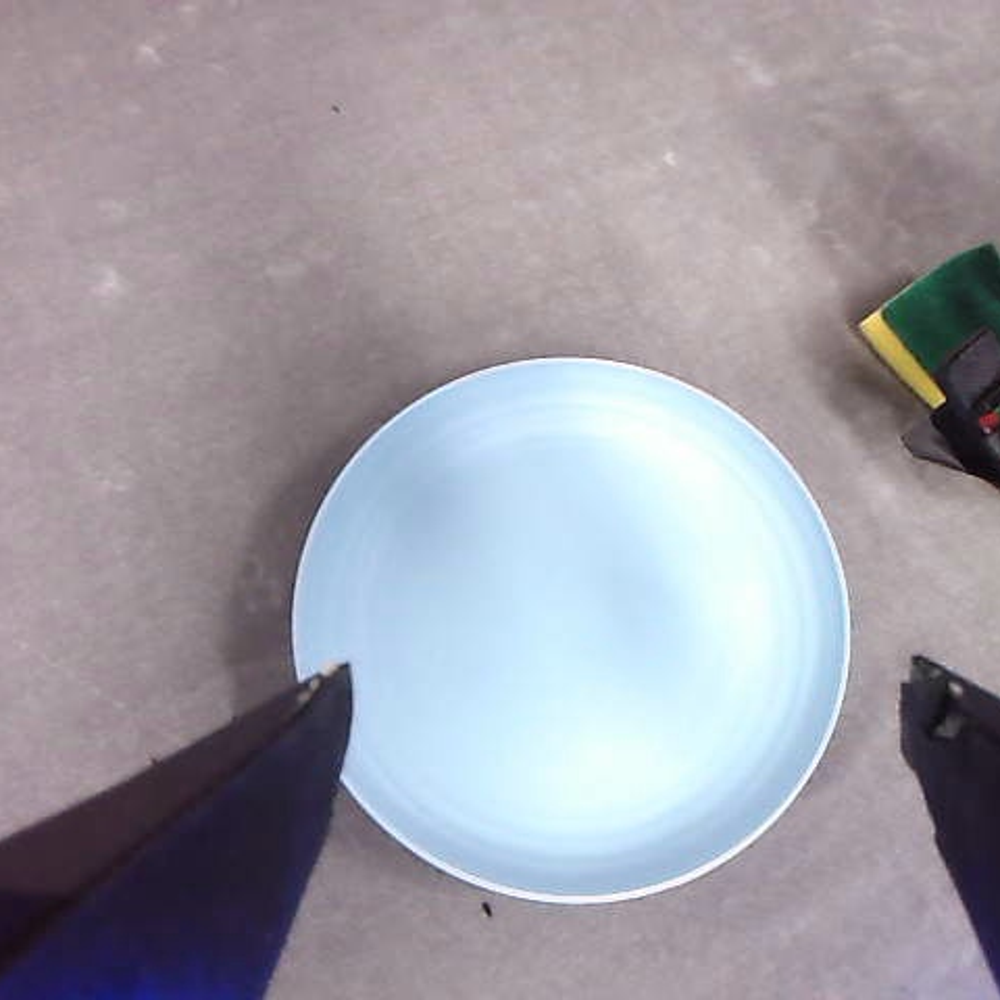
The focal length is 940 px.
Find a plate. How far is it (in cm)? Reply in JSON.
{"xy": [628, 671], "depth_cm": 36.0}
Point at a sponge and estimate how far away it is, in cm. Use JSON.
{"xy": [961, 313], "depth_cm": 40.5}
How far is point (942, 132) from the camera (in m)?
0.49
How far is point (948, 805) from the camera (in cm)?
9.0
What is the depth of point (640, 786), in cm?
34.5
